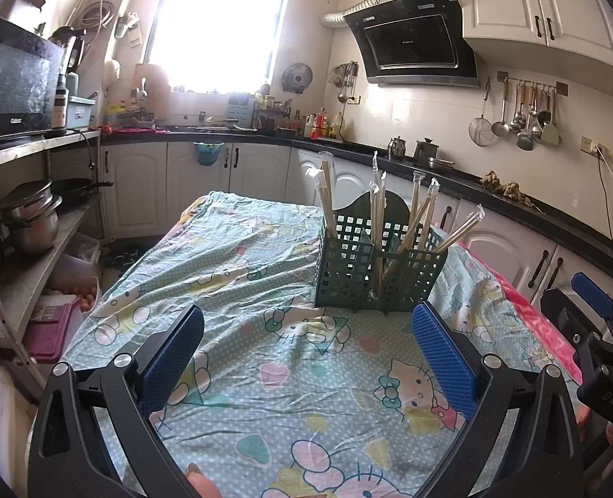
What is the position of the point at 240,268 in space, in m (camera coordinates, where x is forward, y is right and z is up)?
(0.401, -0.105, -0.031)

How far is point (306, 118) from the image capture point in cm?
195.0

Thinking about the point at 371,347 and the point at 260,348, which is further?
the point at 371,347

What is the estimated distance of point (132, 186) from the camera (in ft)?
3.972

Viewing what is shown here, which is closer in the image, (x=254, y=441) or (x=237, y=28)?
(x=254, y=441)

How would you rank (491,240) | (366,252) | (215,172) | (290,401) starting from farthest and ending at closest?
(215,172), (491,240), (366,252), (290,401)

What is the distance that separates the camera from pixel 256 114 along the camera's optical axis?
73.77 inches

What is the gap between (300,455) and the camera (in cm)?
15.9

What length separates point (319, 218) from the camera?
69.5cm

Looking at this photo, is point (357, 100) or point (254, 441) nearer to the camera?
point (254, 441)

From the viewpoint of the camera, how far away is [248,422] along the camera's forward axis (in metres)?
0.182

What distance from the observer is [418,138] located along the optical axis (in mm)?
1414

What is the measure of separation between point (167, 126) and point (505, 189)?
214.6 centimetres

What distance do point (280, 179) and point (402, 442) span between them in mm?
1702

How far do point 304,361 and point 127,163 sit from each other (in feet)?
4.822

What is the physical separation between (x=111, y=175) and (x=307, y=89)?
176.9 cm

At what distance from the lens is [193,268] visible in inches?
14.87

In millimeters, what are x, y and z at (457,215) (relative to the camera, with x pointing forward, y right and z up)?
(781, 528, 112)

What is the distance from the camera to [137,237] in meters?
1.360

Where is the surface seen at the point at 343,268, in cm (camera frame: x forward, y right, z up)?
(32.9, 4.8, -2.6)

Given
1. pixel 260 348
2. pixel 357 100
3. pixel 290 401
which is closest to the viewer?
pixel 290 401

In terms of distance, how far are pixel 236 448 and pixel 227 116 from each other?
2127 mm

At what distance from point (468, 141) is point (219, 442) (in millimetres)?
1560
